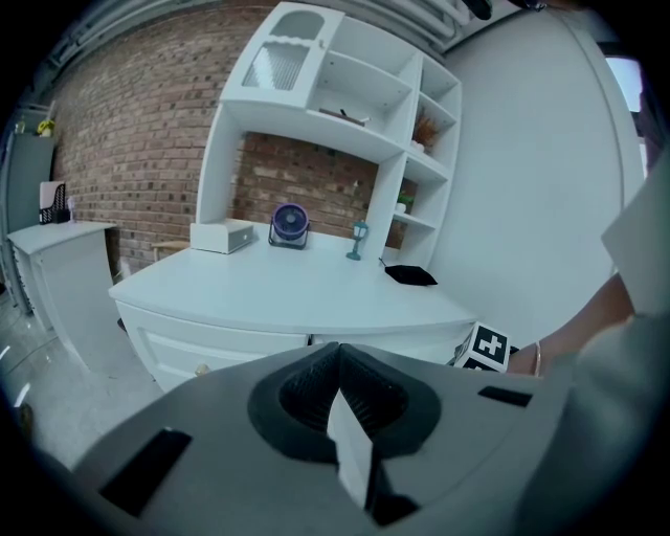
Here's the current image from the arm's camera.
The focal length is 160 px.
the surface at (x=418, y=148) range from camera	57.8 centimeters
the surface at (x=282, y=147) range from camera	65.3 centimeters
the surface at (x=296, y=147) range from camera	67.1 centimeters
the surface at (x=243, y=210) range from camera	71.4 centimeters
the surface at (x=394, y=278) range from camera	59.0 centimeters
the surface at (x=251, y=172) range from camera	66.0 centimeters
